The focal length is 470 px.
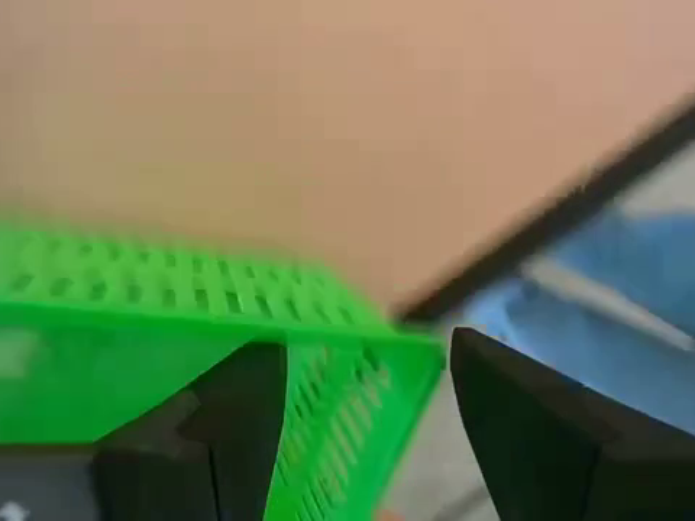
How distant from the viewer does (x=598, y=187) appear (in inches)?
7.11

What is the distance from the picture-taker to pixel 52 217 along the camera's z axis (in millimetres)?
128

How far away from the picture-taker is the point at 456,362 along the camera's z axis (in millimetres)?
102

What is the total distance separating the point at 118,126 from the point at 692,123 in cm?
19.9

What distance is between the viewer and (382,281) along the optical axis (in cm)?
17.3

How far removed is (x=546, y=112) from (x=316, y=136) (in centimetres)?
7.9

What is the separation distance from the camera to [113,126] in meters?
0.122

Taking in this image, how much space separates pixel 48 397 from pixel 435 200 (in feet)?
0.464

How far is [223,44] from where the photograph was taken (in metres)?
0.120

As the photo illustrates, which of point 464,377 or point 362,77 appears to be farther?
point 362,77

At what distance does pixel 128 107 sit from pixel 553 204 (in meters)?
0.148

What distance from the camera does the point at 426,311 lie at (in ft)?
0.603

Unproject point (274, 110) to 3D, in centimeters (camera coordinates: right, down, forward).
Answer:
(-2.1, -4.2, 13.2)

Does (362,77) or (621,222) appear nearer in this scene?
(362,77)

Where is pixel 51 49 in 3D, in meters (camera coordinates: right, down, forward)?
(-0.071, -0.051, 0.109)

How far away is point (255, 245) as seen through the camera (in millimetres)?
151

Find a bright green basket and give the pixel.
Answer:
(78, 333)

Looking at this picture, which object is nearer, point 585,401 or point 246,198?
point 585,401
